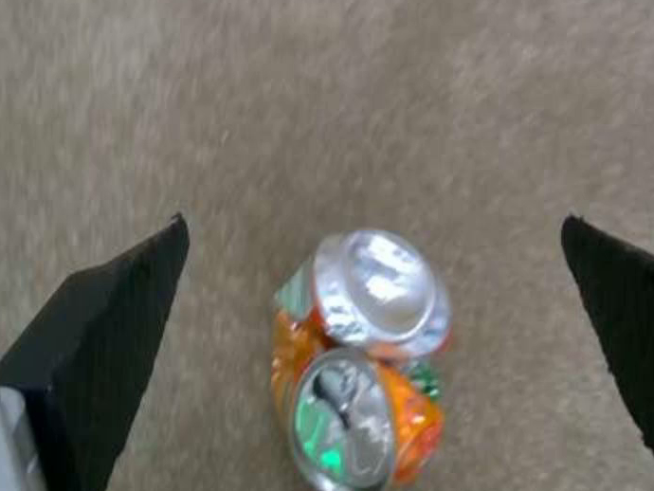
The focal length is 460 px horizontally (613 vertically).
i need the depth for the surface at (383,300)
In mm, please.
About 189 mm.

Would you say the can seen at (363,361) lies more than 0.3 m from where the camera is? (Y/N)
N.

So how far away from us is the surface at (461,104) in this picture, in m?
About 0.261 m.

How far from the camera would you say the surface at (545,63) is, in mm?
About 264 mm.

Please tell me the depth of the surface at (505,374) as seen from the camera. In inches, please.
About 8.9 in.

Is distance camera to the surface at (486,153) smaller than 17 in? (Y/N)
Y.

